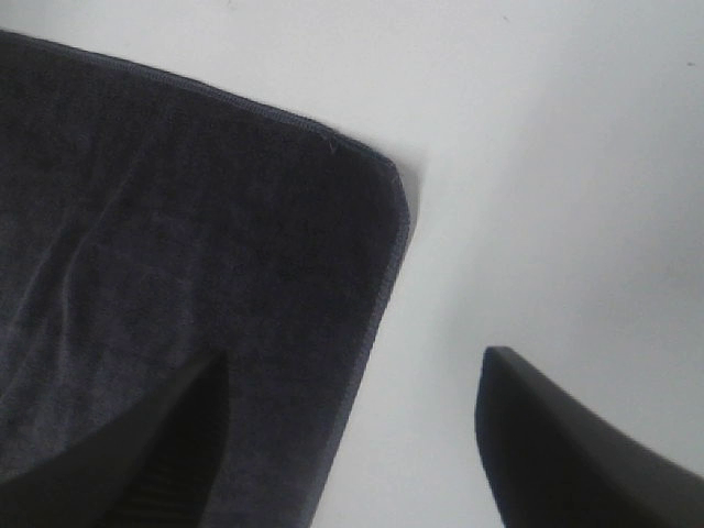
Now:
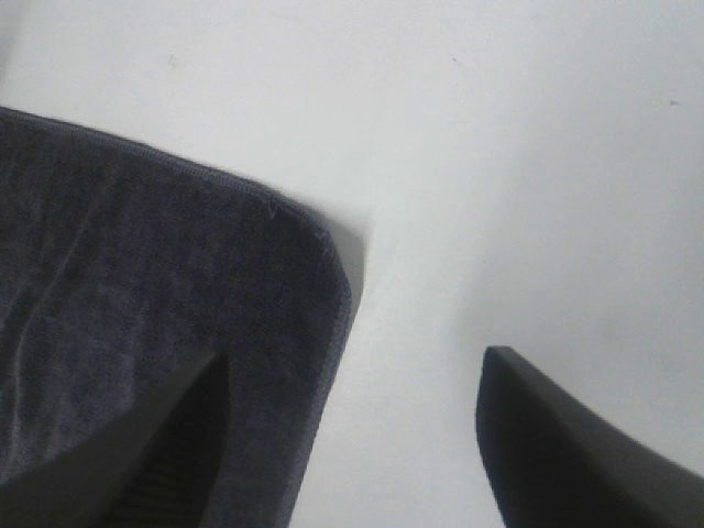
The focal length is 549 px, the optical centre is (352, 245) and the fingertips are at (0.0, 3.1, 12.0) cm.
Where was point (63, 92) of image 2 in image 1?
[112, 29]
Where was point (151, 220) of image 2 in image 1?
[209, 153]
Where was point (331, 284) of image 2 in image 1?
[389, 213]
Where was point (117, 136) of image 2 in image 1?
[171, 73]
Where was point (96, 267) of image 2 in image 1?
[151, 198]
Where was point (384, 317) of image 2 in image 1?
[438, 242]
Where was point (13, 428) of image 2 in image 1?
[61, 352]
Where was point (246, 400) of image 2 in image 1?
[306, 318]
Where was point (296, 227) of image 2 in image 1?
[356, 162]
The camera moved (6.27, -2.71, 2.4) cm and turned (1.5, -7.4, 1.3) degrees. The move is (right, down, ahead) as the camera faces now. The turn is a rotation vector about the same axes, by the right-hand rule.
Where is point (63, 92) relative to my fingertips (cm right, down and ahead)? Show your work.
Same point in image 1: (112, 29)
Lens distortion: small
Corrected for the turn = (112, 29) rotated by (-1.5, 7.4, -1.3) degrees = (190, 59)
Parallax in x = 190 - 63 = 127 px
Pixels from centre = 190 - 352 = -162 px
Depth = (focal length * move right - pixels from centre * move ahead) / parallax = (549 * 6.27 - (-162) * 2.4) / 127 = (3442.23 - (-388.8)) / 127 = 3831.03 / 127 = 30.2 cm
Right of the camera ~ -15.7 cm
Down from the camera ~ -8.3 cm
From the fingertips = (right, down, depth) - fingertips = (-15.7, -8.3, 30.2) - (0.0, 3.1, 12.0) = (-15.7, -11.4, 18.2) cm
Between the fingers? no
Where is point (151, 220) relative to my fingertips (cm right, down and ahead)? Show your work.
Same point in image 1: (209, 153)
Lens distortion: small
Corrected for the turn = (209, 153) rotated by (-1.5, 7.4, -1.3) degrees = (281, 172)
Parallax in x = 281 - 151 = 130 px
Pixels from centre = 281 - 352 = -71 px
Depth = (focal length * move right - pixels from centre * move ahead) / parallax = (549 * 6.27 - (-71) * 2.4) / 130 = (3442.23 - (-170.4)) / 130 = 3612.63 / 130 = 27.8 cm
Right of the camera = (x - centre x) * depth / focal length = (151 - 352) * 27.8 / 549 = -10.2 cm
Down from the camera = (y - centre y) * depth / focal length = (220 - 245) * 27.8 / 549 = -1.3 cm
From the fingertips = (right, down, depth) - fingertips = (-10.2, -1.3, 27.8) - (0.0, 3.1, 12.0) = (-10.2, -4.4, 15.8) cm
Between the fingers? no
